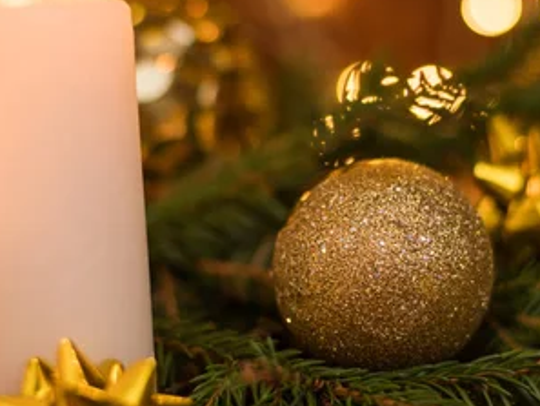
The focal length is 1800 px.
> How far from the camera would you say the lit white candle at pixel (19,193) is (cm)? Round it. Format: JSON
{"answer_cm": 46}
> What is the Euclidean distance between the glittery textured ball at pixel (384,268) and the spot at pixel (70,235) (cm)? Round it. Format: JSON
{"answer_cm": 9}
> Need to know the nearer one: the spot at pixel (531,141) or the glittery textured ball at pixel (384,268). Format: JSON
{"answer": "glittery textured ball at pixel (384,268)"}
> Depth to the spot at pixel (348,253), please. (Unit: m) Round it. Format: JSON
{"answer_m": 0.50}
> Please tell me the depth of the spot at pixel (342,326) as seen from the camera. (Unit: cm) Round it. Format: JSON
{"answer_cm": 51}
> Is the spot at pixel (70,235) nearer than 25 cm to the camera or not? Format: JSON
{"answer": false}
